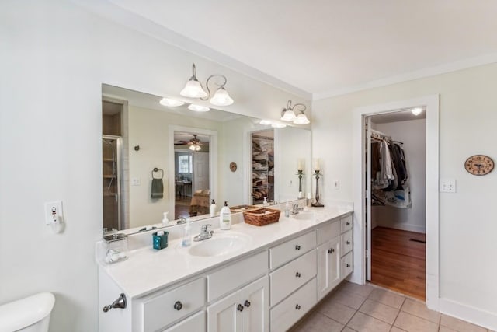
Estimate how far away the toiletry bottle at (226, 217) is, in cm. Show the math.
Edge pixels: (225, 201), (225, 229)
Actual size ≈ 22.8 cm
Apparent size = 229 − 201 = 28 px
Focal length ≈ 240 px
Depth = focal length × actual size / apparent size = 240 × 22.8 / 28 = 195.4 cm
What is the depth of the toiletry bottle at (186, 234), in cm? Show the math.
Edge pixels: (188, 218), (186, 247)
Actual size ≈ 20.3 cm
Apparent size = √((188 − 186)² + (247 − 218)²) = 29 px
Depth = focal length × actual size / apparent size = 240 × 20.3 / 29 = 168.0 cm
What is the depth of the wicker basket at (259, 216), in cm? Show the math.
Edge pixels: (243, 219), (280, 213)
Actual size ≈ 33.0 cm
Apparent size = √((280 − 243)² + (219 − 213)²) = 37 px
Depth = focal length × actual size / apparent size = 240 × 33.0 / 37 = 214.1 cm
